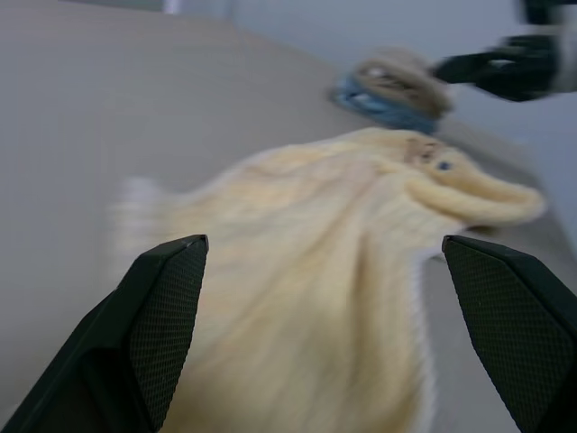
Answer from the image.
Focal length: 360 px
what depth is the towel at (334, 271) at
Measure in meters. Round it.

approximately 0.20 meters

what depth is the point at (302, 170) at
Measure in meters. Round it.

approximately 0.29 meters

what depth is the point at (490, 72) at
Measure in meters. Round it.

approximately 0.35 meters

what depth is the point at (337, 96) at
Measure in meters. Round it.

approximately 0.55 meters

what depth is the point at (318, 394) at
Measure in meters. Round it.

approximately 0.15 meters

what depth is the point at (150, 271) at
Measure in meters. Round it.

approximately 0.07 meters

